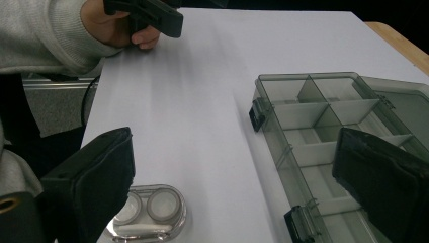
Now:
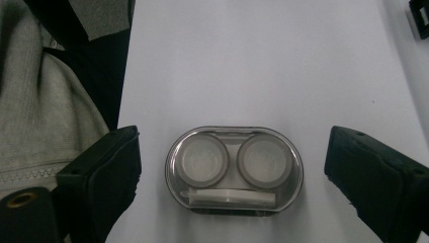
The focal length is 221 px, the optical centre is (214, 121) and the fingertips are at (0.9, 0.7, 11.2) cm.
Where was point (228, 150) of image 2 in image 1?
[142, 200]
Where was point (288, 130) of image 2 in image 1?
[179, 185]
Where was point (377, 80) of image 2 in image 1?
[235, 154]
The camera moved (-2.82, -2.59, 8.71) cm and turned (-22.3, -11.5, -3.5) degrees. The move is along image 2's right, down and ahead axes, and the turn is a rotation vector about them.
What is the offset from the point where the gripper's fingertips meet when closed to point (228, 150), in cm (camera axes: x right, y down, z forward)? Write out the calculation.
Same point in image 1: (142, 200)
Lens distortion: small
Without the rotation = (142, 200) rotated by (22.3, 11.5, 3.5) degrees = (190, 107)
Parallax in y = 107 − 150 = -43 px
Pixels from centre = 107 − 121 = -14 px
Depth = (focal length × move down − pixels from centre × move ahead) / parallax = (221 × (-2.59) − (-14) × 8.71) / (-43) = (-572.39 − (-121.94)) / (-43) = -450.45 / (-43) = 10.5 cm
Right of the camera = (x − centre x) × depth / focal length = (228 − 214) × 10.5 / 221 = 0.7 cm
Down from the camera = (y − centre y) × depth / focal length = (150 − 121) × 10.5 / 221 = 1.4 cm
Offset = (right, down, depth) − fingertips = (0.7, 1.4, 10.5) − (0.9, 0.7, 11.2) = (-0.2, 0.7, -0.7) cm
Is that point where the fingertips would close? yes
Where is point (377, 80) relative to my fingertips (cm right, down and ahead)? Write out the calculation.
Same point in image 1: (235, 154)
Lens distortion: small
Without the rotation = (235, 154) rotated by (22.3, 11.5, 3.5) degrees = (283, 69)
Parallax in x = 283 − 377 = -94 px
Pixels from centre = 283 − 214 = 69 px
Depth = (focal length × move right − pixels from centre × move ahead) / parallax = (221 × (-2.82) − 69 × 8.71) / (-94) = (-623.22 − 600.99) / (-94) = -1224.21 / (-94) = 13.0 cm
Right of the camera ≈ 9.8 cm
Down from the camera ≈ -2.4 cm
Offset = (right, down, depth) − fingertips = (9.8, -2.4, 13.0) − (0.9, 0.7, 11.2) = (8.9, -3.1, 1.8) cm
Is that point where the fingertips would close? no
